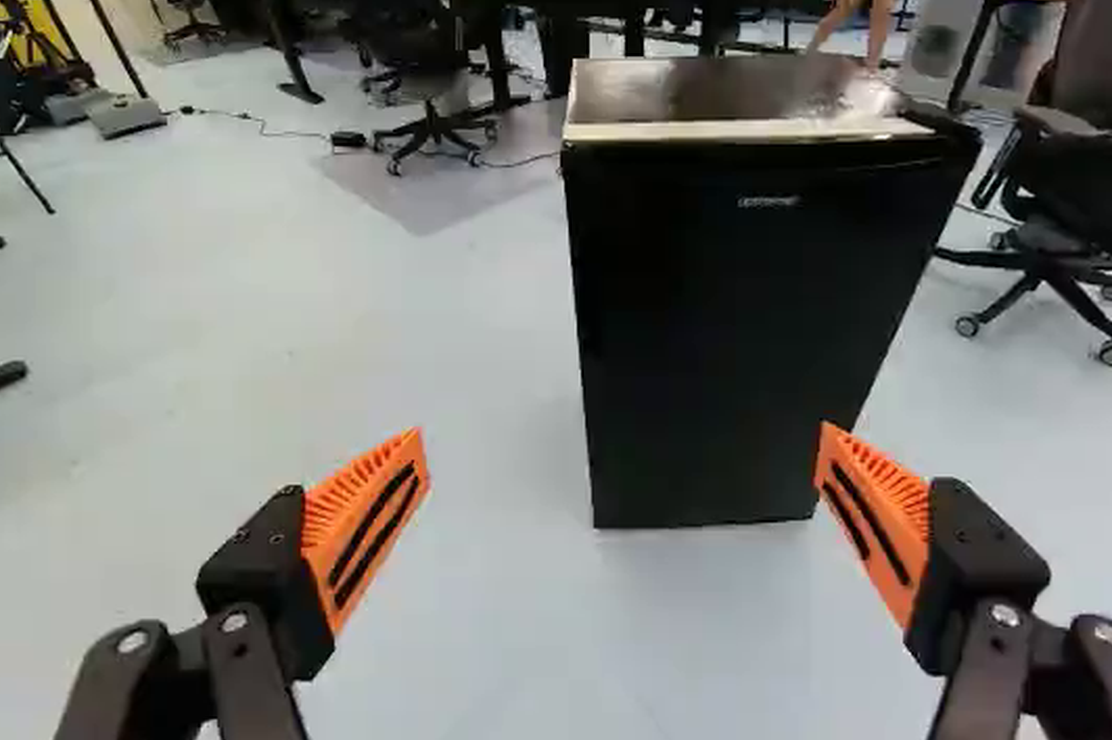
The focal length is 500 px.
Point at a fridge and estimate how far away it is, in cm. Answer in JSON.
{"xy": [757, 320], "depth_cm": 68.4}
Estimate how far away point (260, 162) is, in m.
2.480
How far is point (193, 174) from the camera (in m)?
2.367
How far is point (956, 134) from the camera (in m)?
0.547
